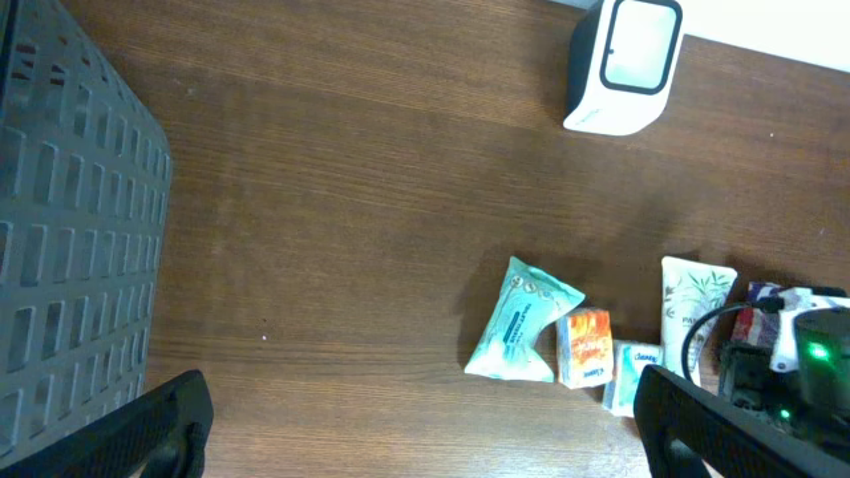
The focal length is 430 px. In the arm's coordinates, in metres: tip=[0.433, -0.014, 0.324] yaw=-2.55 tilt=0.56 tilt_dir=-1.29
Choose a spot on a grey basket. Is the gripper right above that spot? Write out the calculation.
Grey basket: at (84, 145)
Spot straight below the gripper: (359, 298)
Offset right in the picture ≈ -0.150 m
Offset up in the picture ≈ 0.090 m
Picture right, in the arm's axes = (cos(yaw), sin(yaw)) = (cos(-2.55), sin(-2.55)) = (-0.830, -0.558)
Picture up, in the arm's axes = (-sin(yaw), cos(yaw)) = (0.558, -0.830)
Move = offset right × picture right + offset up × picture up = -0.150 × (-0.830, -0.558) + 0.090 × (0.558, -0.830) = (0.175, 0.009) m
Target = tip + move = (0.433, -0.014) + (0.175, 0.009) = (0.608, -0.005) m
Length of the move = √(0.175² + 0.009²) = 0.175 m
Lined up (within 0.02 m)? 0.175 ≥ 0.02, so no
